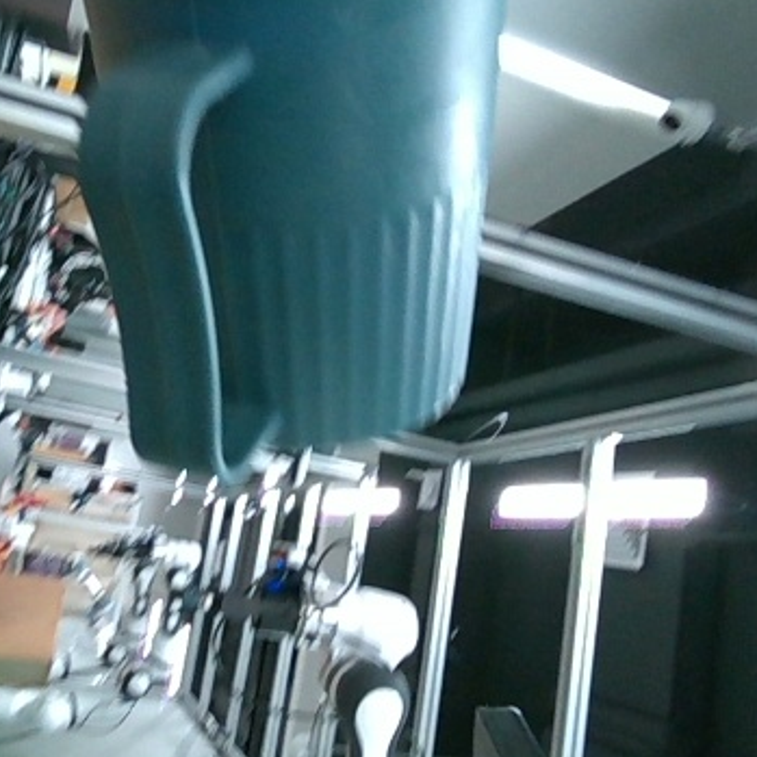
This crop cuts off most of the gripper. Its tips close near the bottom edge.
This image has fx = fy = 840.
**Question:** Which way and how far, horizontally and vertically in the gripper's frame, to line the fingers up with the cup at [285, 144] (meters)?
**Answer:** Go 0.010m right and 0.112m up.

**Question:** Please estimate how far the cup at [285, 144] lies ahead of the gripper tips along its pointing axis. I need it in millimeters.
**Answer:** Looks like 7mm.

